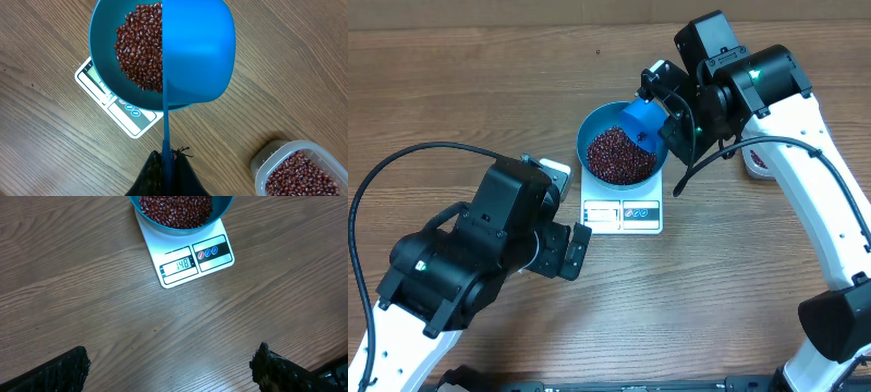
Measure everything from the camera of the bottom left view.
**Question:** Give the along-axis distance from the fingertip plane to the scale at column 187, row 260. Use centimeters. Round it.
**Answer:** 26 centimeters

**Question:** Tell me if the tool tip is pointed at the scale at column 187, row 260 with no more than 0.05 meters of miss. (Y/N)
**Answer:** Y

